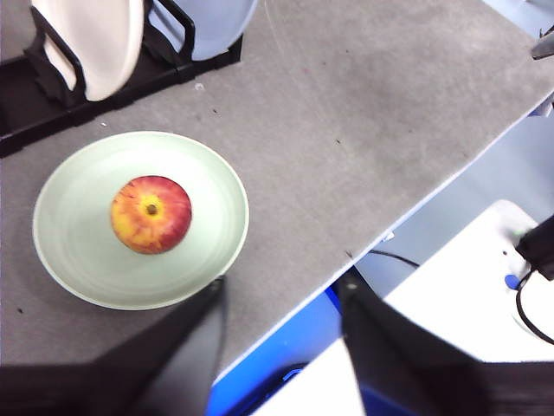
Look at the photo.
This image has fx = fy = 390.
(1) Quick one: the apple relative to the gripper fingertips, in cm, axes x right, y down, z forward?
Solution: [-11.5, -2.3, 21.0]
